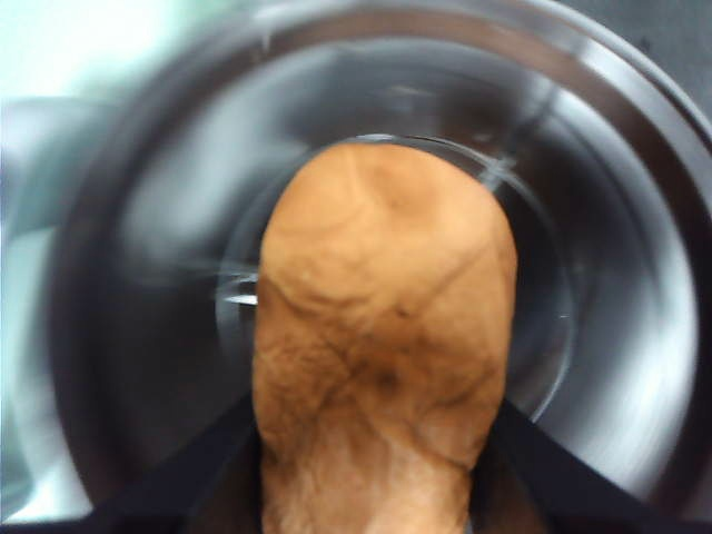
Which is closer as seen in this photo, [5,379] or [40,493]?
[5,379]

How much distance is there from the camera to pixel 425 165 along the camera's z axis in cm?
9.0

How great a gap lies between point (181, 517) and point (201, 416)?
3.81 inches

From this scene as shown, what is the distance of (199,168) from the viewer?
13.4 cm

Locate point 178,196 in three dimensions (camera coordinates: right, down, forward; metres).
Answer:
(-0.051, -0.019, 0.137)

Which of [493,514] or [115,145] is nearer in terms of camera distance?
[493,514]

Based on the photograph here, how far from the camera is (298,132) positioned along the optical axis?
0.430ft

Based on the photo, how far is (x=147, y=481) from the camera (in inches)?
3.00

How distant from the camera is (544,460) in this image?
0.263 feet

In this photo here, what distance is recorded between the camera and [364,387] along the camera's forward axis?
8.6cm

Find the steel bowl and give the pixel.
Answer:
(624, 167)

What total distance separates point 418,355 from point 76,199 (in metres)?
0.110

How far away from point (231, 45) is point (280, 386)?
82 mm

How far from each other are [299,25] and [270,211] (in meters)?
0.046

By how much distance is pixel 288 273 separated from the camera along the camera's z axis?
0.087 meters

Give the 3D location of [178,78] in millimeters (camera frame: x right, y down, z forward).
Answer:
(-45, -46, 123)

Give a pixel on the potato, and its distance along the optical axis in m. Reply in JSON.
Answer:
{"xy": [384, 334], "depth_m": 0.084}

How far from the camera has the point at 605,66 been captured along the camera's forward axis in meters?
0.108

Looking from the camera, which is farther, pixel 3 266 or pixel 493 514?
pixel 3 266
